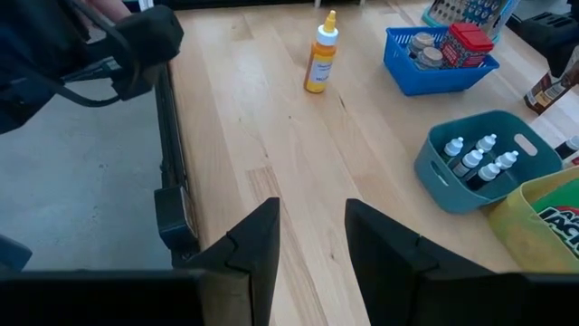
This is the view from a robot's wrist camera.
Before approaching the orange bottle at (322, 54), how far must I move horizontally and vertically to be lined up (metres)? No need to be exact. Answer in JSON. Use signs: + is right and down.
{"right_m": 0.04, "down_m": -0.05}

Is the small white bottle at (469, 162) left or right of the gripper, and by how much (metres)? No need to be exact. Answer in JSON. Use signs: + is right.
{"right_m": 0.22}

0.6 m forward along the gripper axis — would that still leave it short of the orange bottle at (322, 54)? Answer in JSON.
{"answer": false}

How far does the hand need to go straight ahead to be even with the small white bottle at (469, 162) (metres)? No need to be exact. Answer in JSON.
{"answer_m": 0.25}

